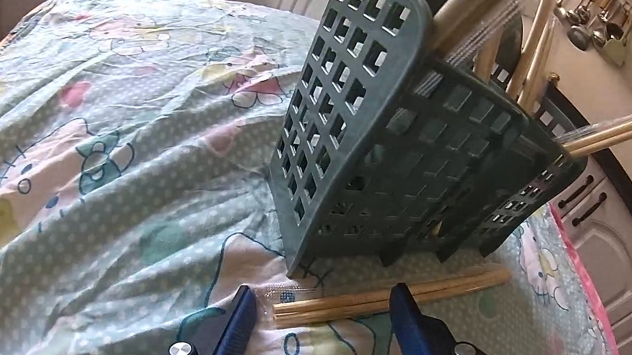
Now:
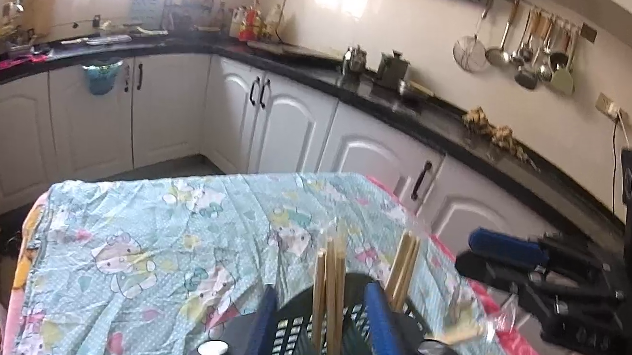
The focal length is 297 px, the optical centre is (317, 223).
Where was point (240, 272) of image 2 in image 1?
[286, 62]
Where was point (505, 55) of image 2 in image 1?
[562, 10]
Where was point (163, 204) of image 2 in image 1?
[194, 5]
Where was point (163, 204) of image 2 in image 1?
[194, 6]
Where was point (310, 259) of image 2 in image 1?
hidden
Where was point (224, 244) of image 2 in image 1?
[268, 38]
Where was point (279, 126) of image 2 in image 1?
[319, 12]
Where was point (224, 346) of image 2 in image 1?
on the gripper
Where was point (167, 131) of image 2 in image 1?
hidden
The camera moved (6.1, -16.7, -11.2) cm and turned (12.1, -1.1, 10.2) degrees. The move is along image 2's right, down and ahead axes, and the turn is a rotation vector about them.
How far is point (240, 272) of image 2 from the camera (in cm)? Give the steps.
Match in image 1: (286, 62)
Lens distortion: too large to triangulate
Estimated depth ≈ 40.9 cm
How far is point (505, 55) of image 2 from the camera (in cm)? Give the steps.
Match in image 1: (562, 10)
Lens distortion: too large to triangulate
Estimated depth ≈ 90.5 cm
